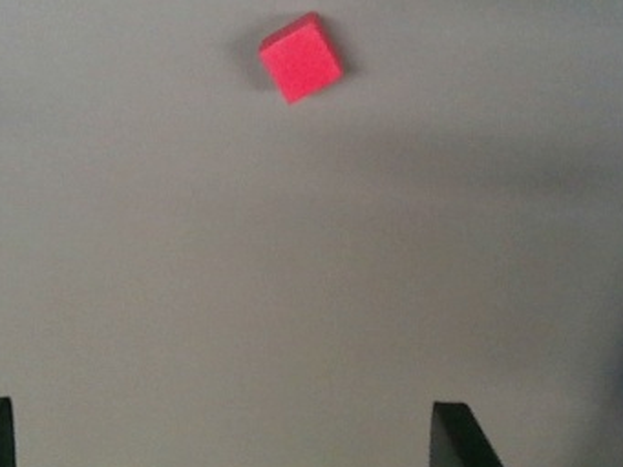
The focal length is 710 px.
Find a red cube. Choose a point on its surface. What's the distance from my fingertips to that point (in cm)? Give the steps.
Where the fingertips would meet: at (224, 446), depth ≈ 16.4 cm
Red cube: at (300, 59), depth ≈ 39.3 cm
Ahead = object depth − fingertip depth = 39.3 − 16.4 = 22.9 cm
Right of the fingertips ≈ 2.8 cm
Down from the fingertips ≈ -12.9 cm
Straight-line distance = √(ahead² + right² + down²) = √(22.9² + 2.8² + (-12.9)²) = 26.4 cm
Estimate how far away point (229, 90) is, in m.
0.431
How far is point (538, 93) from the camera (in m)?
0.413
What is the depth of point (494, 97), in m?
0.416
